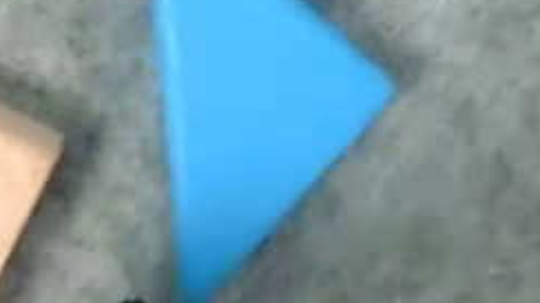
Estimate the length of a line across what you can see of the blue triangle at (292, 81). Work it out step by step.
Actual span: about 2.4 cm
Edges: (162, 93), (385, 74)
Span in pixels = sqrt((385 - 162)^2 + (93 - 74)^2) = 224 px
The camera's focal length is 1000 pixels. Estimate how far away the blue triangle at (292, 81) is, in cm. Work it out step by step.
Distance from the camera = focal length * actual span / span in pixels = 1000 * 2.4 / 224 = 10.7 cm
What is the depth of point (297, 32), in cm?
10.5
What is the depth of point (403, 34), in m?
0.112
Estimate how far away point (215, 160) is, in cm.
10.9
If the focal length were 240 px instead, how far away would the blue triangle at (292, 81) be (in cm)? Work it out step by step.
Distance from the camera = focal length * actual span / span in pixels = 240 * 2.4 / 224 = 2.6 cm
